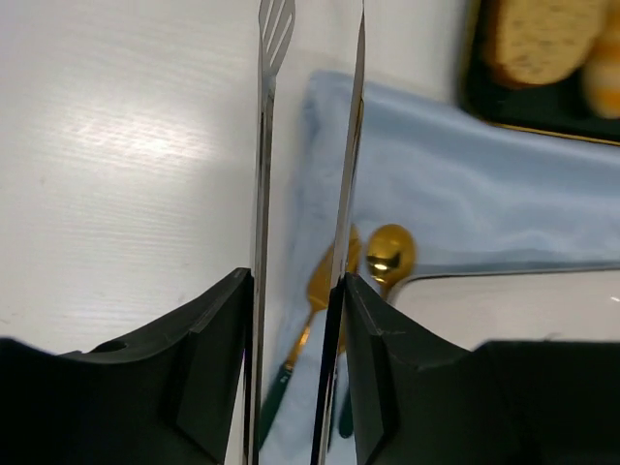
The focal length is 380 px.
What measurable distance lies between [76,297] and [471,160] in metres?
0.292

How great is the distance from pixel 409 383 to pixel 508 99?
291 millimetres

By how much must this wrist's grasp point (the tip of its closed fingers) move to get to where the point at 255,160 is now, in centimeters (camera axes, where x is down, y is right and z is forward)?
(-6.8, -3.1, 10.9)

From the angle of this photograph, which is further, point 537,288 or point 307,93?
point 537,288

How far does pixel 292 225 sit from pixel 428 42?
15.8 centimetres

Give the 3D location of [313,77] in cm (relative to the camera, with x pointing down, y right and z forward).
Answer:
(-9.9, 0.2, 23.7)

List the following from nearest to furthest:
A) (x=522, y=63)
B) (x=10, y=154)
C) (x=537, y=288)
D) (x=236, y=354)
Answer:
(x=236, y=354) < (x=10, y=154) < (x=522, y=63) < (x=537, y=288)

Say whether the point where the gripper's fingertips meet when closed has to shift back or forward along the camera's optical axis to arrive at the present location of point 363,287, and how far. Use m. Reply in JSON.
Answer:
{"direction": "back", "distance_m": 0.027}

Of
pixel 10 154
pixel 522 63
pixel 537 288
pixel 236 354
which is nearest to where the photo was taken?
pixel 236 354

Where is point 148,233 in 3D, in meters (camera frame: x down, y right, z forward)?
(-0.001, -0.109, 0.256)

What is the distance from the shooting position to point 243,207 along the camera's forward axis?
26.4 cm

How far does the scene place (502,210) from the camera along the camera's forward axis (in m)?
0.297

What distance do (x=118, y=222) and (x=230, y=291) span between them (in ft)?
0.554

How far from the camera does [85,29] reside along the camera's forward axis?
221mm

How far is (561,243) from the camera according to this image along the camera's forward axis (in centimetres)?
31.4

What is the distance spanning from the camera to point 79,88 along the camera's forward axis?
0.228m

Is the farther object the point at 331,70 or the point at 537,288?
the point at 537,288

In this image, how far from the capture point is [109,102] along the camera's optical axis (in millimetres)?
233

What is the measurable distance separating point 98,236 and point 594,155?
0.357 metres

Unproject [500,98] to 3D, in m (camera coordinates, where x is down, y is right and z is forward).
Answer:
(-0.101, 0.140, 0.277)

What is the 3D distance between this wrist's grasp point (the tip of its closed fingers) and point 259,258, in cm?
12.8

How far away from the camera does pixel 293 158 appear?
0.262 metres

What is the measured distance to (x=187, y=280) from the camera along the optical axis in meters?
0.269

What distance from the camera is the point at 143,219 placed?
253mm

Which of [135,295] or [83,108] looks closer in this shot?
[83,108]

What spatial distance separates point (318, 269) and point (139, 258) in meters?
0.124

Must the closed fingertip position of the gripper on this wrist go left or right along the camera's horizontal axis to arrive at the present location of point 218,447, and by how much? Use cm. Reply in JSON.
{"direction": "left", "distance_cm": 1.9}
